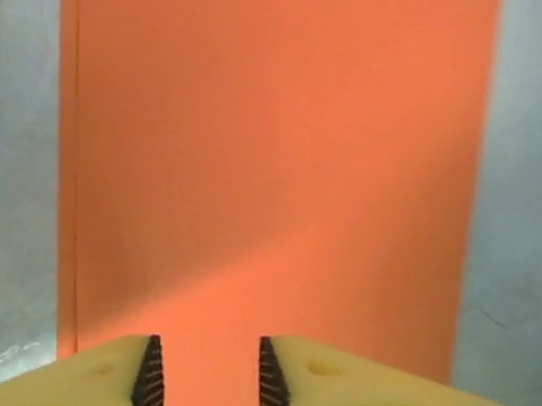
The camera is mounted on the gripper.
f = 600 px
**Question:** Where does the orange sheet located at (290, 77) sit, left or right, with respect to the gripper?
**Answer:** Right.

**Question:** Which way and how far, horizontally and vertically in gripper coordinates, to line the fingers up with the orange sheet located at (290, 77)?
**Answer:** Right 16 mm / up 32 mm.

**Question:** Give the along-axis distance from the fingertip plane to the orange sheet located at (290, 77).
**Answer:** 42 mm.

